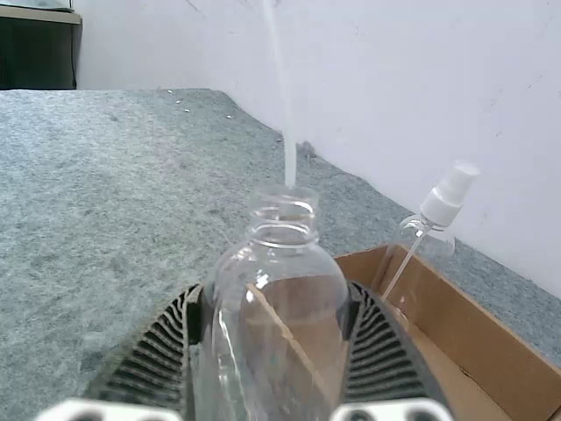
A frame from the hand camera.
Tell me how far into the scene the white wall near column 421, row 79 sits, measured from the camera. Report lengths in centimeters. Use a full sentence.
The estimated depth of the white wall near column 421, row 79 from the camera is 53.4 centimeters.

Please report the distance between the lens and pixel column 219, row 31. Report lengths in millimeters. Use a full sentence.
From where the picture was taken, pixel column 219, row 31 is about 795 millimeters away.

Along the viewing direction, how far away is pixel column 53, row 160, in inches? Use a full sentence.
From where the picture was taken, pixel column 53, row 160 is about 18.1 inches away.

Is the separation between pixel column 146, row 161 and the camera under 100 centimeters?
yes

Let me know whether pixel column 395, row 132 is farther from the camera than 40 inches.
no

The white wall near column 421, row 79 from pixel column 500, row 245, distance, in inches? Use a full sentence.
Taking depth into account, the white wall near column 421, row 79 and pixel column 500, row 245 are 9.6 inches apart.

